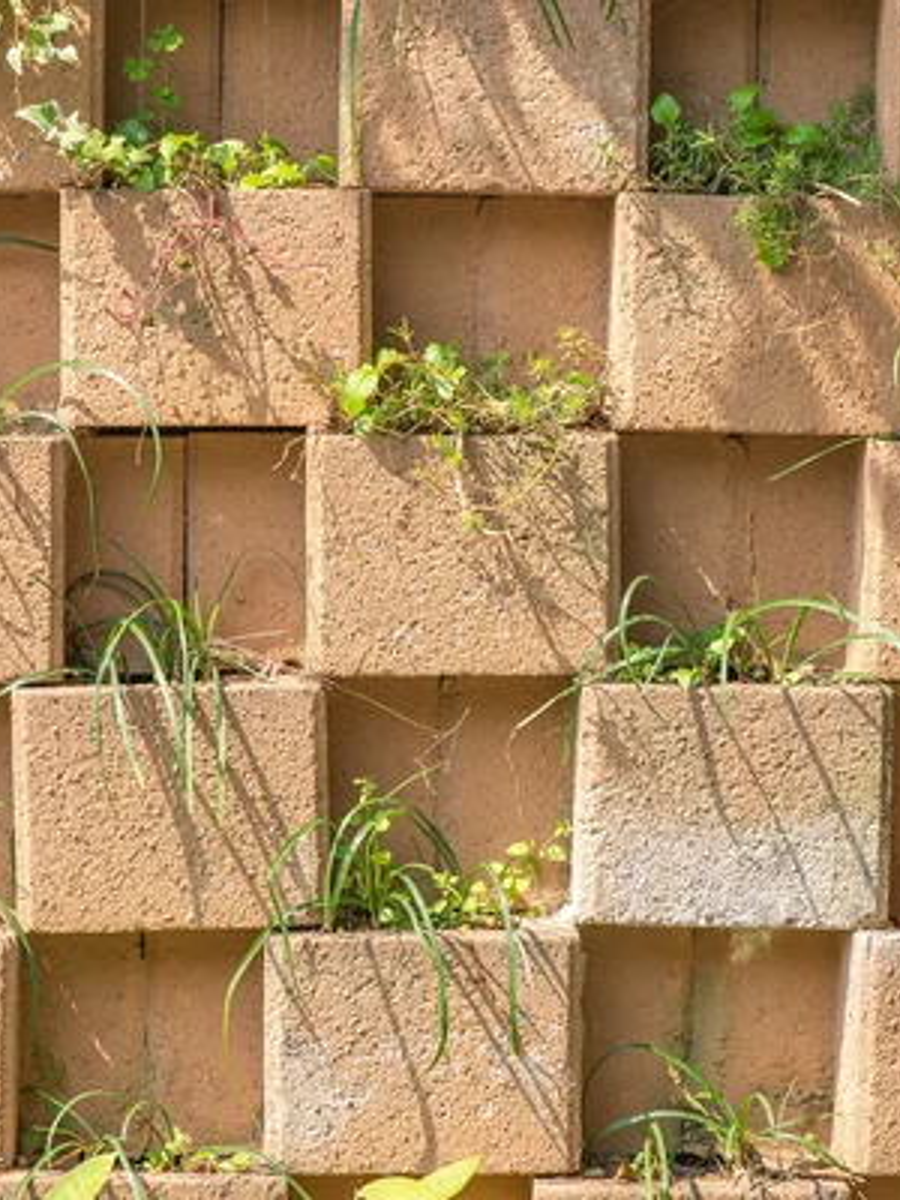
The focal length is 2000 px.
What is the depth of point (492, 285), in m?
2.885
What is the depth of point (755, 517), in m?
2.898
